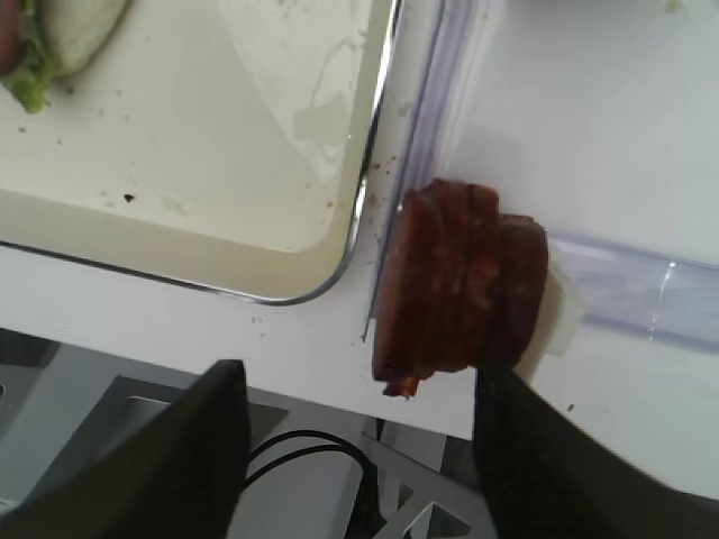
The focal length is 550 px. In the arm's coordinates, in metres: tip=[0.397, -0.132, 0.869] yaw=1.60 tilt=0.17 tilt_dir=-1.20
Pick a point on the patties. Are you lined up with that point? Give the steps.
Patties: at (461, 288)
Going straight down, the gripper lands at: (381, 319)
Error right in the picture ≈ 0.020 m
Error up in the picture ≈ 0.009 m
Picture right, in the arm's axes = (cos(yaw), sin(yaw)) = (cos(1.60), sin(1.60)) = (-0.029, 1.000)
Picture up, in the arm's axes = (-sin(yaw), cos(yaw)) = (-1.000, -0.029)
Move = error right × picture right + error up × picture up = 0.020 × (-0.029, 1.000) + 0.009 × (-1.000, -0.029) = (-0.010, 0.020) m
Target = tip + move = (0.397, -0.132) + (-0.010, 0.020) = (0.387, -0.112) m
Length of the move = √((-0.010)² + 0.020²) = 0.022 m
Lined up (within 0.02 m)? 0.022 ≥ 0.02, so no
